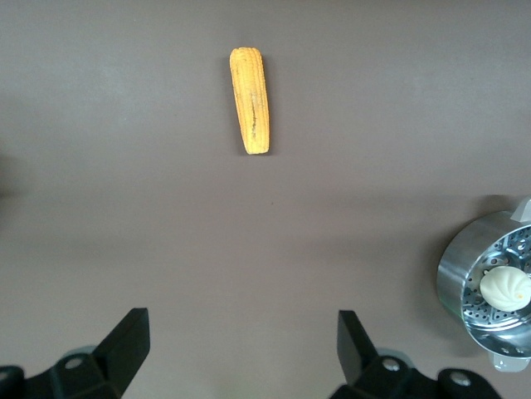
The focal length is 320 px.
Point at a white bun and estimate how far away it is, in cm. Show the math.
Pixel: (506, 287)
Opposite edges: (504, 266), (504, 311)
Span in pixels = 311 - 266 = 45 px
Physical span ~ 7.9 cm
Distance from the camera = focal length * physical span / span in pixels = 320 * 7.9 / 45 = 56.2 cm
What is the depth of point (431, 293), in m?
0.592
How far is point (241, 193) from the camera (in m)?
0.545
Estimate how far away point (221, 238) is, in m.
0.562
